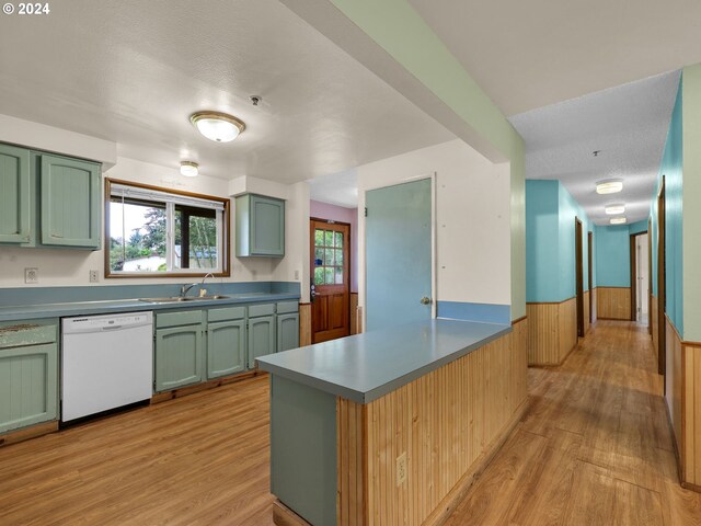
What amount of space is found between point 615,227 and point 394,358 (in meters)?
8.96

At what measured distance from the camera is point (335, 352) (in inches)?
67.4

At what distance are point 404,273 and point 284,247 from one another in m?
2.00

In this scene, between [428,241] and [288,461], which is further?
[428,241]

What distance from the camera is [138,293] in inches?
134

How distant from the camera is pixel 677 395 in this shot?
6.98 ft

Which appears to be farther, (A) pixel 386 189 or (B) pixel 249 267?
(B) pixel 249 267

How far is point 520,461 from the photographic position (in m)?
2.13

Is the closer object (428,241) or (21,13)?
(21,13)

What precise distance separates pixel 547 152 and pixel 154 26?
3300 millimetres

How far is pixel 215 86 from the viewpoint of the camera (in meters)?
2.02

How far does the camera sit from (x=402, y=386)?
1.36 m

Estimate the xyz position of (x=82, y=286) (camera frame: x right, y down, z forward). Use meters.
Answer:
(-2.41, 0.21, 3.07)

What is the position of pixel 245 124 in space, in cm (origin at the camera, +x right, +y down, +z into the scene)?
(-79, -105, 258)

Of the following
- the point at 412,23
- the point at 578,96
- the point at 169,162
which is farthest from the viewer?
the point at 169,162

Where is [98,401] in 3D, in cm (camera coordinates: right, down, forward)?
(-200, 110, 270)

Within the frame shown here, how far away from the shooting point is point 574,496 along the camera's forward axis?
1807 mm

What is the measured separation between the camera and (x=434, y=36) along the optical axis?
1.61 metres

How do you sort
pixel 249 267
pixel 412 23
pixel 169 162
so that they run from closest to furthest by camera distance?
pixel 412 23 < pixel 169 162 < pixel 249 267

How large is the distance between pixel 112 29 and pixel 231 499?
2.36 m

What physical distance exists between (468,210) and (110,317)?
3007 millimetres

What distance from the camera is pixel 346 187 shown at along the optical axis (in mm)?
4844

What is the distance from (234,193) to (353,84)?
2.61 metres
